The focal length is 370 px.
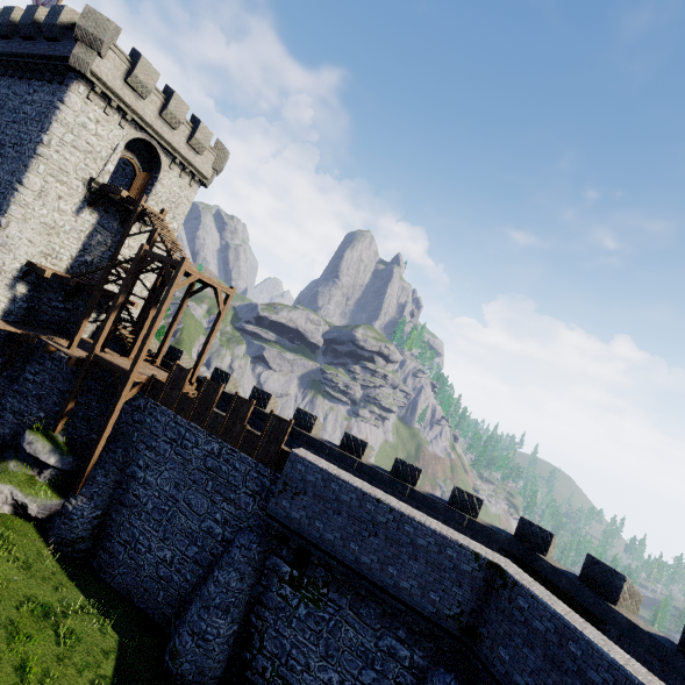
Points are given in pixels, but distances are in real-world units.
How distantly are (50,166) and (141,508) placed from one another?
61.9 feet

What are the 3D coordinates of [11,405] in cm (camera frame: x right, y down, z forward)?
(-1692, 323, 1912)

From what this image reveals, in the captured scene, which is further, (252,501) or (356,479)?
(252,501)

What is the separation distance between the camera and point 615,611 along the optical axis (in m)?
11.9

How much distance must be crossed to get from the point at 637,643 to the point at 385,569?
775 centimetres

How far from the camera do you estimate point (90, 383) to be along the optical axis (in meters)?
19.4

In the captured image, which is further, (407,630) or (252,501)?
(252,501)

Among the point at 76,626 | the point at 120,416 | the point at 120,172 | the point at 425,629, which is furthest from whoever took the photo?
the point at 120,172

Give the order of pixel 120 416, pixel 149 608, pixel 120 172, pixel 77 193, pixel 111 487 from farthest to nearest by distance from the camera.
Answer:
pixel 120 172 > pixel 77 193 > pixel 120 416 > pixel 111 487 > pixel 149 608

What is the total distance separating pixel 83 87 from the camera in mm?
20681

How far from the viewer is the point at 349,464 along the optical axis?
18.0 metres

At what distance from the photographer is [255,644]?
46.6ft

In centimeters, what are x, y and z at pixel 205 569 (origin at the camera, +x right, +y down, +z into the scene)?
(-574, 950, 1555)

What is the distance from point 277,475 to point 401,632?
23.0 ft

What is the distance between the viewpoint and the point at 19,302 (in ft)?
68.8

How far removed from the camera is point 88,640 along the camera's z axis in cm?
1321

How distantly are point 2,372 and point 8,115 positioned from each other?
1489cm

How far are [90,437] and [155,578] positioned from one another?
757 cm

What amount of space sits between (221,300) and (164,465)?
907 centimetres

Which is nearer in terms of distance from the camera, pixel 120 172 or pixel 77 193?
pixel 77 193

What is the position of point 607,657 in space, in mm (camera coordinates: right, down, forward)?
(6180, 7354, 8580)

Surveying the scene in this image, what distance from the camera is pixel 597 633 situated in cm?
951

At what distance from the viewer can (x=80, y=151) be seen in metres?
21.6
